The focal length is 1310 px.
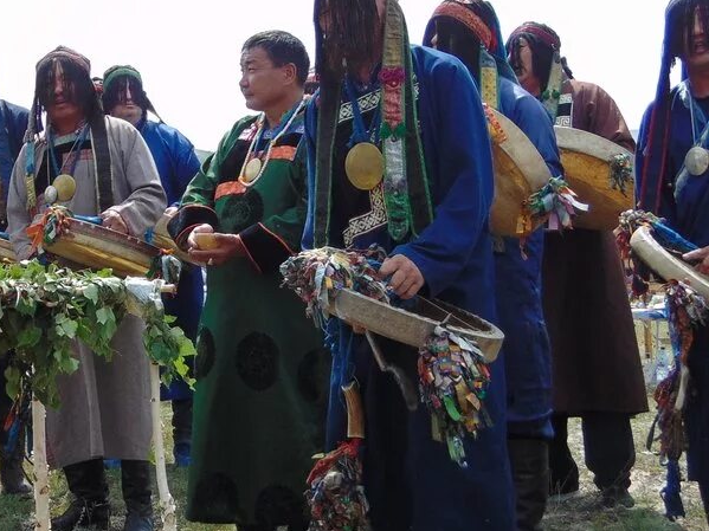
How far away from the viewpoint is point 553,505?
6880 millimetres

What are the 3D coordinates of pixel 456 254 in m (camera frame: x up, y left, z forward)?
(0.03, -0.32, 4.24)

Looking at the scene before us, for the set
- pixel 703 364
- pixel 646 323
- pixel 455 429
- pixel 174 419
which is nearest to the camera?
pixel 455 429

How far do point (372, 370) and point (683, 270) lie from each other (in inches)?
47.7

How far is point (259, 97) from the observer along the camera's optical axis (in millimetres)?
5482

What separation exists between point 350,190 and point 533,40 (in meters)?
2.78

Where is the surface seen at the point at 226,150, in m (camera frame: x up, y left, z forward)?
(0.49, 0.55, 5.63)

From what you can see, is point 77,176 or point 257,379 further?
point 77,176

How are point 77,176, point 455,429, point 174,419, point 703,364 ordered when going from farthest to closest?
point 174,419, point 77,176, point 703,364, point 455,429

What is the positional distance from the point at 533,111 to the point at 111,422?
2364mm

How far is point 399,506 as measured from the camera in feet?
14.4

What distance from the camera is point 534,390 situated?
5.61 m

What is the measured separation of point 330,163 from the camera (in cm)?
455

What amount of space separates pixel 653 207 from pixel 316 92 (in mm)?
1587

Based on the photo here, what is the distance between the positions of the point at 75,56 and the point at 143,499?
216 cm

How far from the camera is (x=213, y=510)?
528 centimetres

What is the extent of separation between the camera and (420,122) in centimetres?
445

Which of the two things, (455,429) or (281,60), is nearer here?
(455,429)

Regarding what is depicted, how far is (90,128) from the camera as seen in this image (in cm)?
634

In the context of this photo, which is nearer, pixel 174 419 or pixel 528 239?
pixel 528 239

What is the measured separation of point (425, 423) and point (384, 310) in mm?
553

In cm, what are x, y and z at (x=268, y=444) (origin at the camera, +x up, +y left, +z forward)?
(-71, 34, 522)

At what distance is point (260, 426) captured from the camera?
524cm
